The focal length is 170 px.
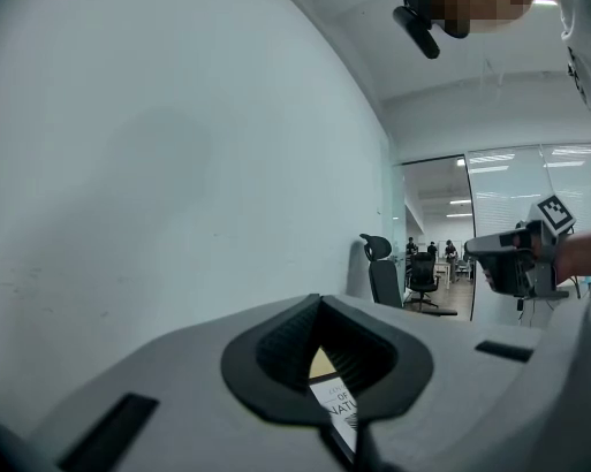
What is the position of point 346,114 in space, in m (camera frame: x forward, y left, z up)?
(0.984, -0.331, 0.834)

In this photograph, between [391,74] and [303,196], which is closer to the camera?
[303,196]

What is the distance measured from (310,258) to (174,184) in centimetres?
55.4

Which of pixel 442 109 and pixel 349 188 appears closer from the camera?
pixel 349 188

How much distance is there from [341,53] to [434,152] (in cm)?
178.3

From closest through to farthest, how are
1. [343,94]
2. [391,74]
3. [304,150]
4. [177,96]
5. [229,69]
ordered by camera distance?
[177,96] < [229,69] < [304,150] < [343,94] < [391,74]

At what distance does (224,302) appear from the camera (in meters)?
0.471

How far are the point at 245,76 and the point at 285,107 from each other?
200 millimetres

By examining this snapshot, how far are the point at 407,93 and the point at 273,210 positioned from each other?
118.90 inches

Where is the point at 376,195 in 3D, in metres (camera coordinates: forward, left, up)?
(1.374, -0.697, 0.349)

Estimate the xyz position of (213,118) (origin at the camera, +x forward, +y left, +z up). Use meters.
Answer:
(0.413, 0.244, 0.325)

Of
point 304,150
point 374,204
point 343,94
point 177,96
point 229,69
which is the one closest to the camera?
point 177,96

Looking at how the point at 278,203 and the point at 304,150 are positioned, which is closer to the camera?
the point at 278,203

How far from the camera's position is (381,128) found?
1645 millimetres

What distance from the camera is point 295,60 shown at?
0.615 m

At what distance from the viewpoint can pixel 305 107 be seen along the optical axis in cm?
68.9

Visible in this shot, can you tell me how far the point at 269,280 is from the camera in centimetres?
58.5

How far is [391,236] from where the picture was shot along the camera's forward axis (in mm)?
1571

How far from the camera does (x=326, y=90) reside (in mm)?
812

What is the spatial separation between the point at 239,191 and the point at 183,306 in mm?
339

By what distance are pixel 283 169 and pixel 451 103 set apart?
2965 millimetres

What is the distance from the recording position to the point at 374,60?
57.10 inches

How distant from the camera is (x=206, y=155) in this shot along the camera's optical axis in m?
0.418
